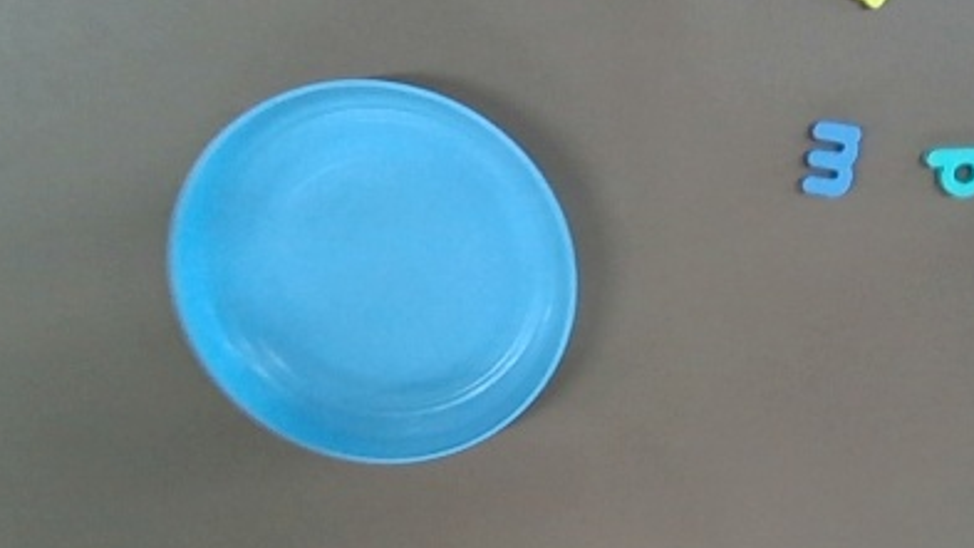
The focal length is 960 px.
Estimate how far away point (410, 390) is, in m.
0.511
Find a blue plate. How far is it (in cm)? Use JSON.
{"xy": [372, 254], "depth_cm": 48.7}
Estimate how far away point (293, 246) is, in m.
0.483
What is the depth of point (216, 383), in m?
0.513
